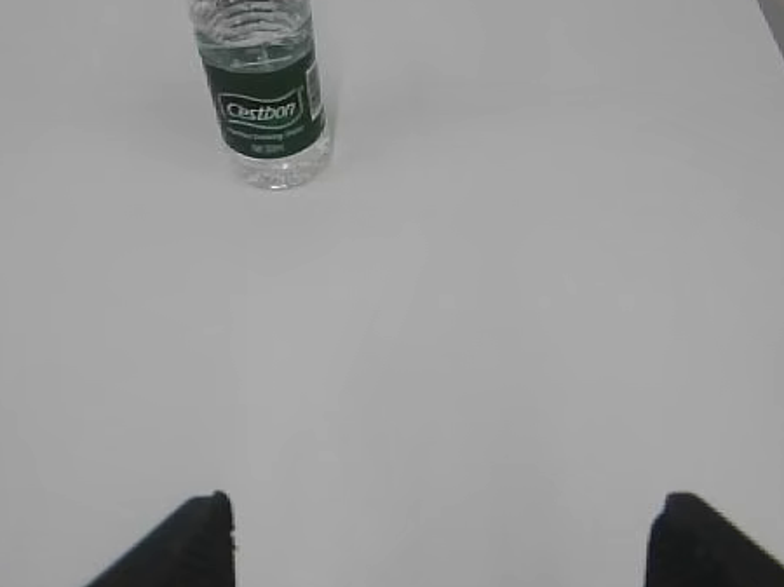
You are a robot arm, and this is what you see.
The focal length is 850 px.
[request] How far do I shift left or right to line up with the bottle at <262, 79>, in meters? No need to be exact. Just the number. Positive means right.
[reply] -0.07
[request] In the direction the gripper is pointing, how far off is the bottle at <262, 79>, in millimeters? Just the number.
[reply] 319
